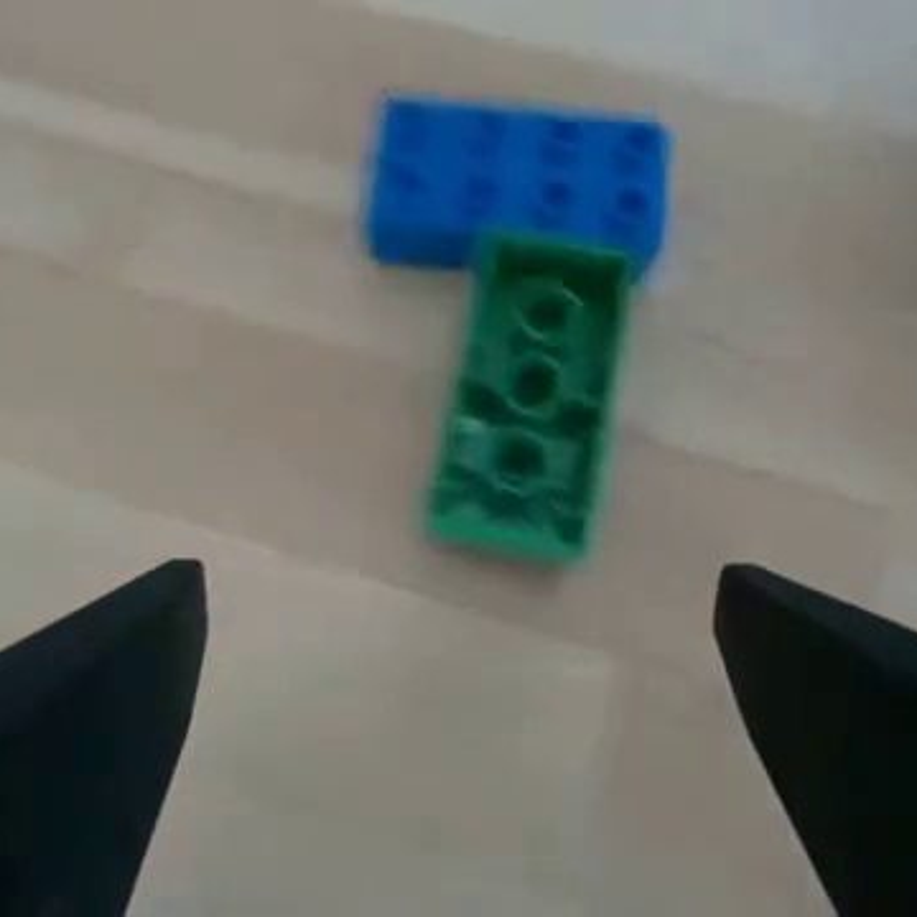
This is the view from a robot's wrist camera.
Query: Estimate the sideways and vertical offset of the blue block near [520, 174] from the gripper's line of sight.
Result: 1.6 cm to the right; 4.9 cm up
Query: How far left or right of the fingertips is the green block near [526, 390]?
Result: 1.7 cm to the right
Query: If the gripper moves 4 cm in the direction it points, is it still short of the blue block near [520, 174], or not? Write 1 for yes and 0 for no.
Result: 1
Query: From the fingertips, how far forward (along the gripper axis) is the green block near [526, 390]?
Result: 6.9 cm
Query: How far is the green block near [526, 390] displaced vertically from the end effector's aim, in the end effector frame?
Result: 0.7 cm up
